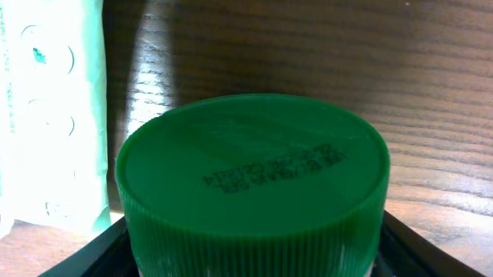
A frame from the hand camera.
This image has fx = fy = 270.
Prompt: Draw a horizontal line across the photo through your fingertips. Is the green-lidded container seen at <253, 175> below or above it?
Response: above

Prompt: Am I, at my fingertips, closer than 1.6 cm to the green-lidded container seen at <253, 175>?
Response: nope

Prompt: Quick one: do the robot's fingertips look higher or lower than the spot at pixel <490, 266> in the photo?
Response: higher

